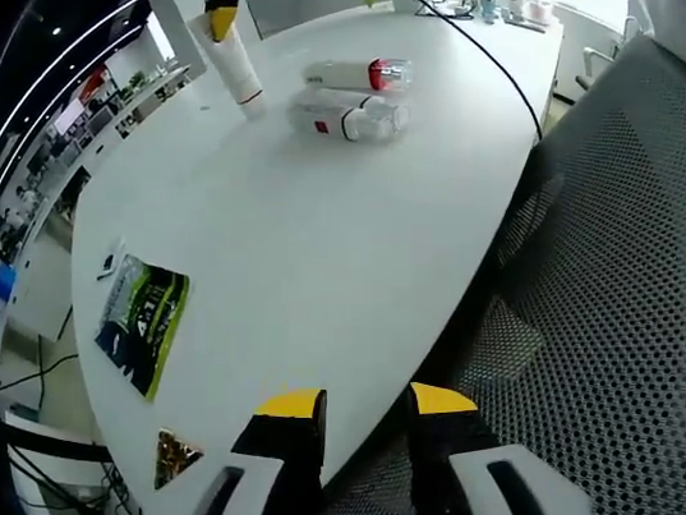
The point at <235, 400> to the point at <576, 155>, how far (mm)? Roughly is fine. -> Straight line: 308 millimeters.
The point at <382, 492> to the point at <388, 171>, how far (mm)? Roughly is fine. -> Straight line: 232 millimeters.
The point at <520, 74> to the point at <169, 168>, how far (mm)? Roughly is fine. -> Straight line: 581 millimeters.
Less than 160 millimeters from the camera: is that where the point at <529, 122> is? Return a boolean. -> False
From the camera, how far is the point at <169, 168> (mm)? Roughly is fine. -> Close to 352 millimeters.
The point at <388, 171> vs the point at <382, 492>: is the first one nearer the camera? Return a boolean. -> False
